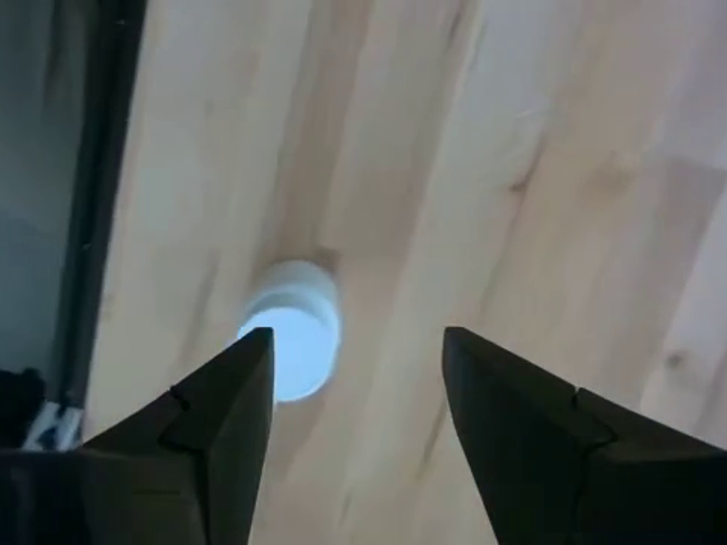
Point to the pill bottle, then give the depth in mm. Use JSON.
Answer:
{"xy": [291, 332], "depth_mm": 167}

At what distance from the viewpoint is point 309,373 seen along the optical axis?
0.559ft

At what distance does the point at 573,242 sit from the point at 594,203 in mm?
20

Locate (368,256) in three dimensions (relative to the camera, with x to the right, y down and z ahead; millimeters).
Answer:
(2, -8, 234)

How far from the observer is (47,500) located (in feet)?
0.106

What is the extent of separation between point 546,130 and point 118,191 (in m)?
0.197

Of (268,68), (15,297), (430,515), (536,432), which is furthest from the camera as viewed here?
(15,297)

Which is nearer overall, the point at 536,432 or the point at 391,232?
the point at 536,432

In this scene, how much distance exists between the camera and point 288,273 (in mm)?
211

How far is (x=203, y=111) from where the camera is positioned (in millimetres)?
216

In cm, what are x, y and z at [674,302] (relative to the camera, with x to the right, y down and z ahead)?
(14.9, 1.4, 24.8)

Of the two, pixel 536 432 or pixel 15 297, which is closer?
pixel 536 432

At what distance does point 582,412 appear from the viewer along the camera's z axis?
7.1 centimetres

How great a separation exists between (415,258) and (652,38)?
139 millimetres

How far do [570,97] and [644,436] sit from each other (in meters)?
0.196

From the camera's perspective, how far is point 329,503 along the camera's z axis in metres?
0.260

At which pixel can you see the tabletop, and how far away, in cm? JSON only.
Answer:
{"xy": [568, 182], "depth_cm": 23.3}

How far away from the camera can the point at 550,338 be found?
0.814ft

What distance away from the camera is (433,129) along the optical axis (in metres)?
0.224
